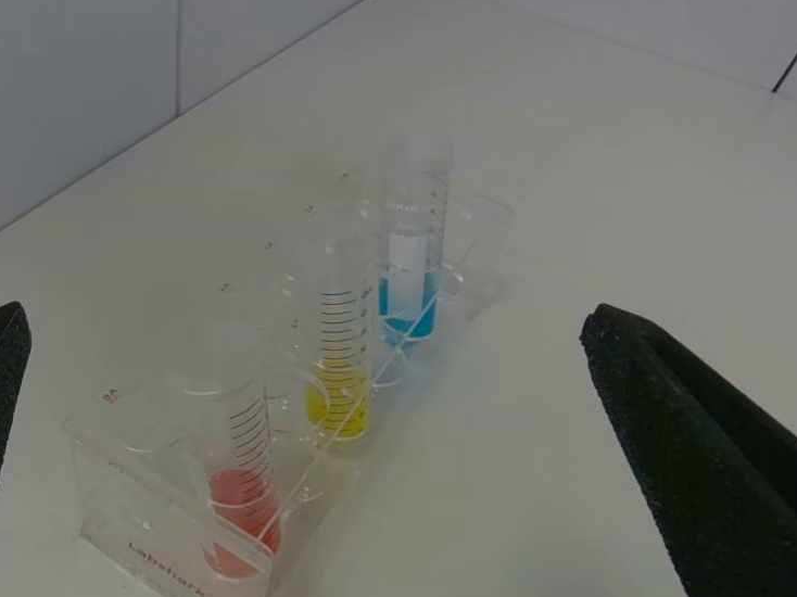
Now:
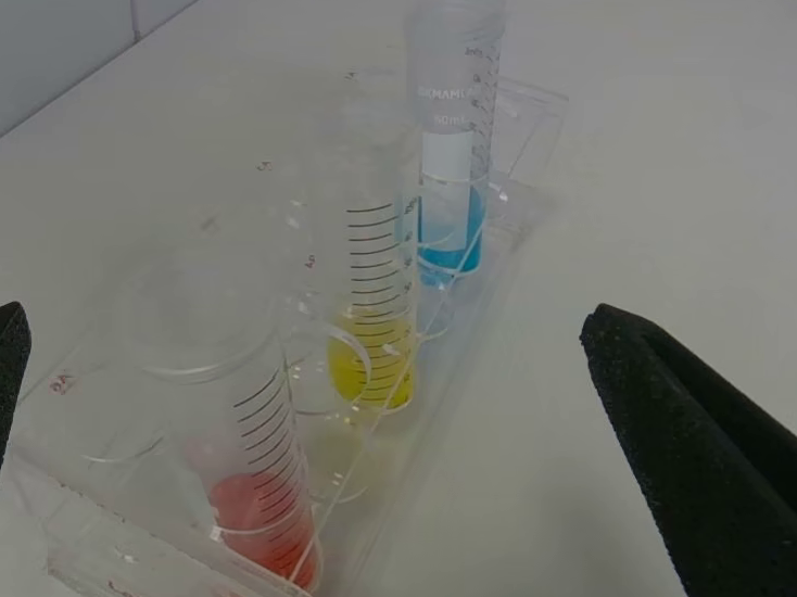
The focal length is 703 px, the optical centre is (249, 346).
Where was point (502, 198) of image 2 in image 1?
[459, 279]
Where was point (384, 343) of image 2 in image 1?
[343, 387]
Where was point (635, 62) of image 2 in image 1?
[596, 167]
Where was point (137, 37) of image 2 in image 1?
[177, 111]
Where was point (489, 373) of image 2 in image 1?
[433, 417]
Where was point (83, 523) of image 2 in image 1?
[113, 498]
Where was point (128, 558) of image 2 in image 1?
[146, 524]
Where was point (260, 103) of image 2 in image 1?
[275, 178]
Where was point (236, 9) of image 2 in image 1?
[263, 92]
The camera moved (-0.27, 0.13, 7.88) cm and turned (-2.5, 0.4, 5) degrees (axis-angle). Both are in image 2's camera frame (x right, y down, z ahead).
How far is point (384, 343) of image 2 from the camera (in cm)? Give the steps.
Match in image 1: (343, 387)
Lens distortion: small
Without the rotation = (343, 387) rotated by (2.5, -0.4, -5) degrees = (340, 348)
Parallax in x = 340 - 384 = -44 px
Pixels from centre = 340 - 249 = 91 px
Depth = (focal length * move right - pixels from centre * move ahead) / parallax = (703 * (-0.27) - 91 * 7.88) / (-44) = (-189.81 - 717.08) / (-44) = -906.89 / (-44) = 20.6 cm
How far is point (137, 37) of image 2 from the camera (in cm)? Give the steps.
Match in image 1: (177, 111)
Lens distortion: small
Without the rotation = (177, 111) rotated by (2.5, -0.4, -5) degrees = (149, 84)
Parallax in y = 84 - 37 = 47 px
Pixels from centre = 84 - 346 = -262 px
Depth = (focal length * move down - pixels from centre * move ahead) / parallax = (703 * 0.13 - (-262) * 7.88) / 47 = (91.39 - (-2064.56)) / 47 = 2155.95 / 47 = 45.9 cm
